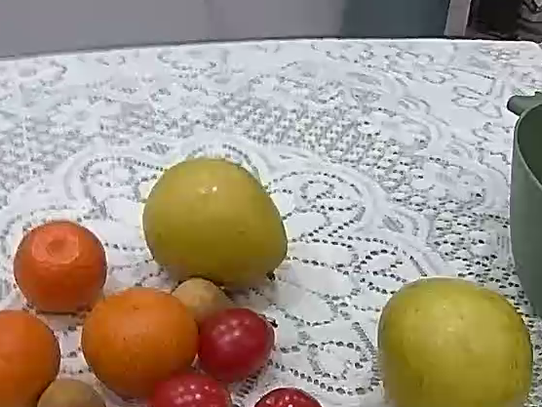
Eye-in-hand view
Which way do you tap the large yellow-green pear-shaped fruit located at (211,221), left or right in this view, to open the gap between it and the small bright orange mandarin located at (59,264)?
right
If the large yellow-green pear-shaped fruit located at (211,221) were pushed directly away from the small bright orange mandarin located at (59,264), would it move to the right or left in the image?
right
